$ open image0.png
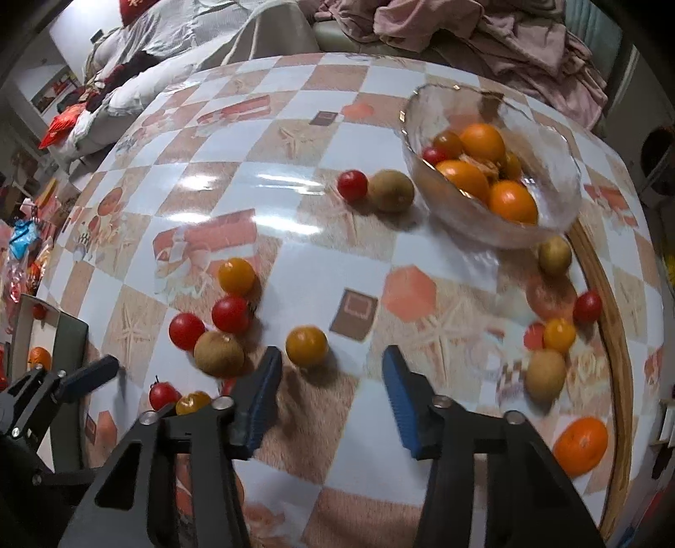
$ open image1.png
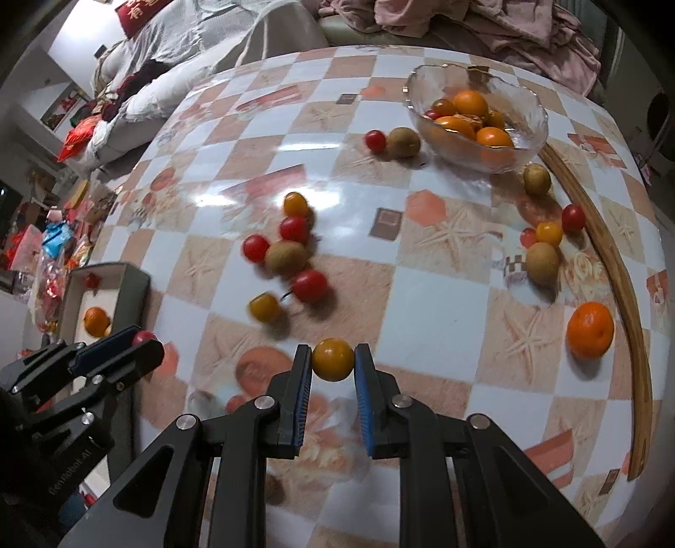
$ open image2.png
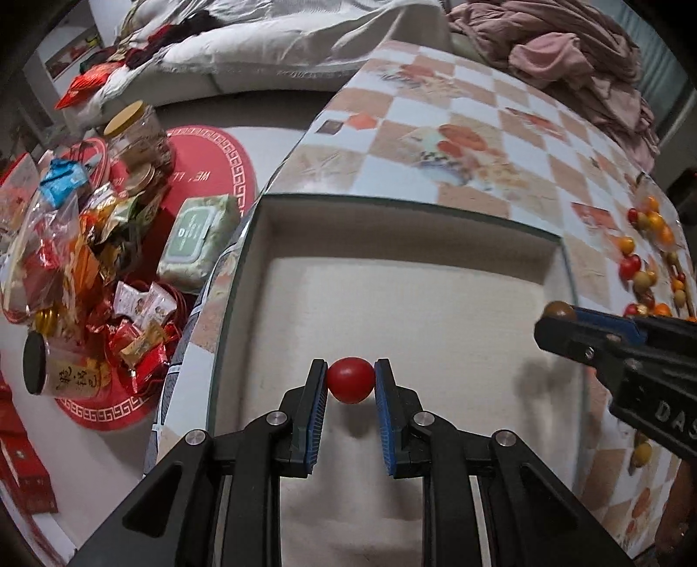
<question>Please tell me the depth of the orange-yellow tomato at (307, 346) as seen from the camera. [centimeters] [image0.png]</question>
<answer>about 11.3 cm</answer>
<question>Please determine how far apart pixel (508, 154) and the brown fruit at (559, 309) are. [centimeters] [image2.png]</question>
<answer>about 19.9 cm</answer>
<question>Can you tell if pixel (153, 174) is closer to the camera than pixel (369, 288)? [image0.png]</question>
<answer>no</answer>
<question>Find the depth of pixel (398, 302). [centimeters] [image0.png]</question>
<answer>about 13.4 cm</answer>
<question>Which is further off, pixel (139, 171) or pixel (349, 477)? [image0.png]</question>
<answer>pixel (139, 171)</answer>
